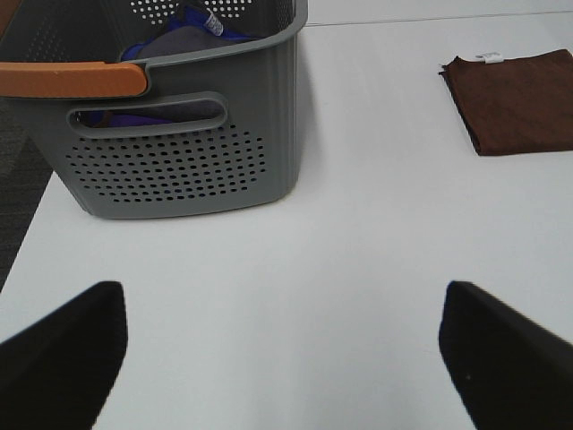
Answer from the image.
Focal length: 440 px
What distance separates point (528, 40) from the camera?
597 mm
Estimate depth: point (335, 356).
350 mm
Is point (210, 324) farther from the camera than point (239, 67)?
yep
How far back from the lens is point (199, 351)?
359 mm
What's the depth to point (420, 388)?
330 mm
